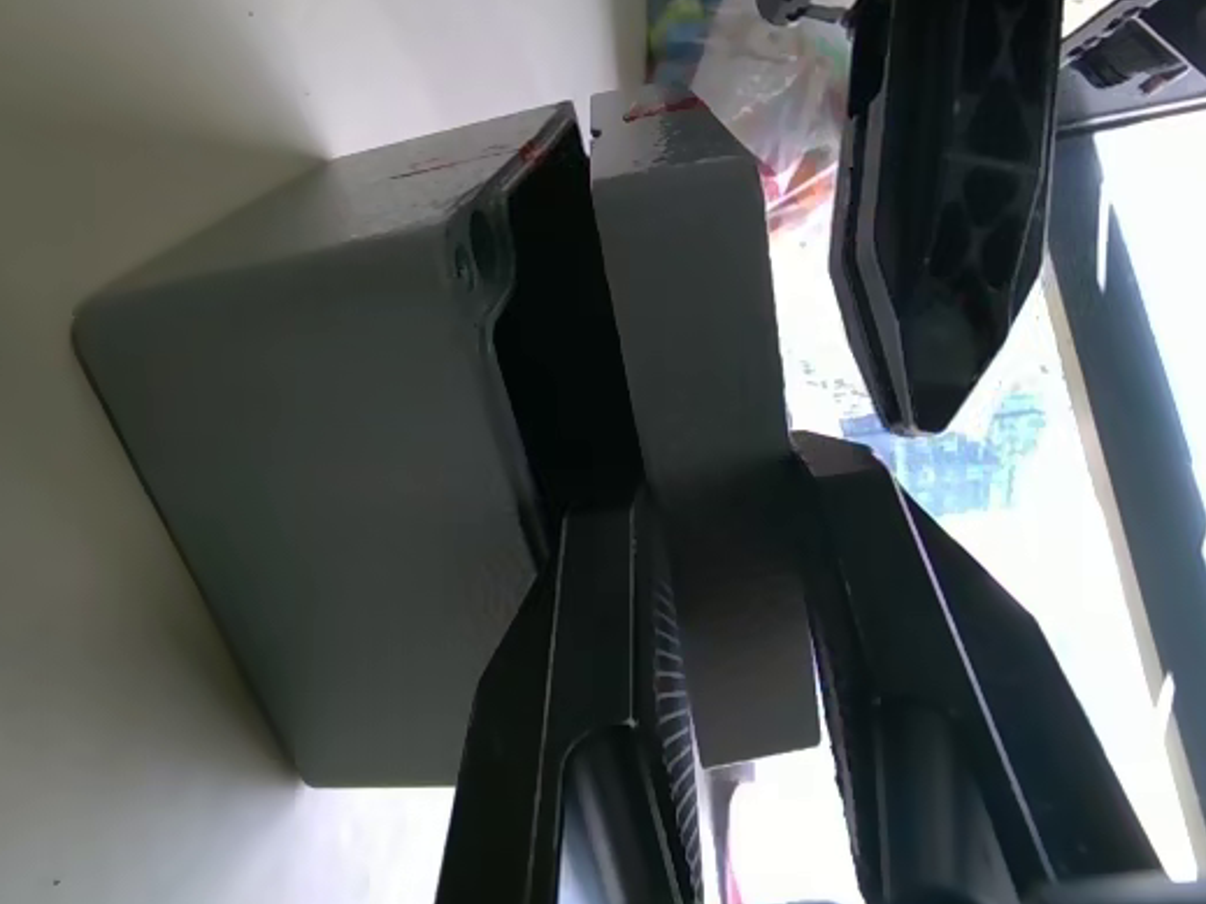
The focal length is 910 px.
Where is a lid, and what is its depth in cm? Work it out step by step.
Position in the image: (698, 454)
Edge pixels: (640, 434), (785, 411)
Span in pixels = √((785 - 640)² + (434 - 411)²) = 147 px
Real span ≈ 1.4 cm
Distance from the camera = focal length × real span / span in pixels = 910 × 1.4 / 147 = 8.7 cm
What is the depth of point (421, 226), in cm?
8.1
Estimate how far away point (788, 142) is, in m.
0.42
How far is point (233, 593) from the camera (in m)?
0.10
